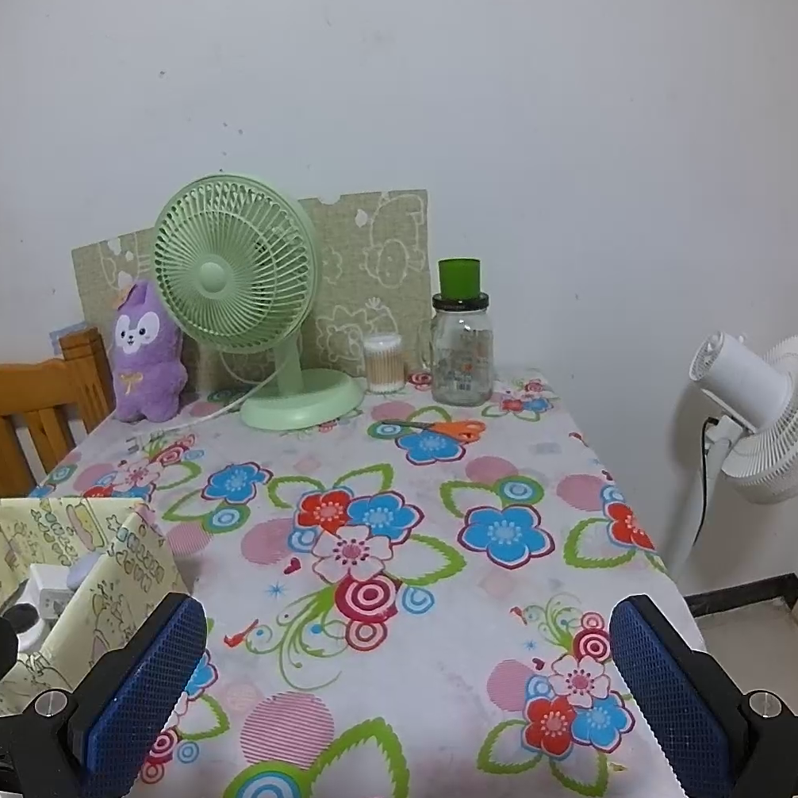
Now find how far the purple plush near x=147, y=365 is from the jar near x=460, y=336. In inches, please. A rough figure will do. Answer in JSON. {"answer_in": 18}
i wonder if the jar near x=460, y=336 is wider than 2 inches
Answer in JSON. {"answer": true}
distance from camera to the jar near x=460, y=336 (inches)? A rough figure will do. Answer in JSON. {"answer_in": 23}
Depth estimate for the white floor fan near x=787, y=400, please. In inches, please. A rough figure will do. Answer in JSON. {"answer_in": 22}
